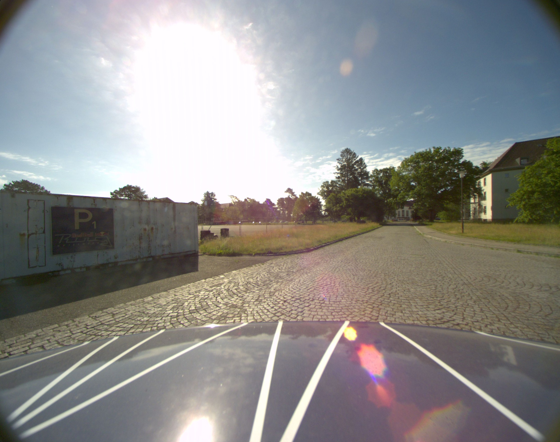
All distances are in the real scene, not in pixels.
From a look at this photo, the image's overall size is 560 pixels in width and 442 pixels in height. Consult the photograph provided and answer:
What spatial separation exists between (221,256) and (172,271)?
2868mm

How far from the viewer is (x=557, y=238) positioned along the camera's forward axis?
32.3ft

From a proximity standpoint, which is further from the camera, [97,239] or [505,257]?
[505,257]

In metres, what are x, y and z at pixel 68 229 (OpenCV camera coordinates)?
(-6.80, 0.19, 6.28)

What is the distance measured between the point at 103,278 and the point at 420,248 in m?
14.1

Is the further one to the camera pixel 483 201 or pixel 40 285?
pixel 483 201

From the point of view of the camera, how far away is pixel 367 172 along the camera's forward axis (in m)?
71.0

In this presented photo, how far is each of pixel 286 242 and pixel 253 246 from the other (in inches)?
82.4

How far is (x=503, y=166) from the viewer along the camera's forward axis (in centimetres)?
4395

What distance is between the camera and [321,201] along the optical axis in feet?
215

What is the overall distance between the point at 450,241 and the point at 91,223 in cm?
1961

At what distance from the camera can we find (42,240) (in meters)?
5.88

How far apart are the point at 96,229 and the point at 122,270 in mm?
1689

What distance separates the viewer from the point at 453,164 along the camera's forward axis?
4326 cm

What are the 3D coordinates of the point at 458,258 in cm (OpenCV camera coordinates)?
(718, 141, 793)

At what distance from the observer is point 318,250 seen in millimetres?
11305

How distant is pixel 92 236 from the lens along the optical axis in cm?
675

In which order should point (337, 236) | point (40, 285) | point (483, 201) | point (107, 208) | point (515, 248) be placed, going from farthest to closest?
point (483, 201)
point (337, 236)
point (515, 248)
point (107, 208)
point (40, 285)

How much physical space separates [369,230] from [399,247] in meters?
18.5

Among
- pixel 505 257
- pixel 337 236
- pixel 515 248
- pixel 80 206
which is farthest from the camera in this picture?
pixel 337 236

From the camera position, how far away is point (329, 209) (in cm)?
6214

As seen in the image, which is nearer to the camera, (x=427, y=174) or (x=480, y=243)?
(x=480, y=243)

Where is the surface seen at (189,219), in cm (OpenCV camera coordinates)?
(-454, -20, 975)
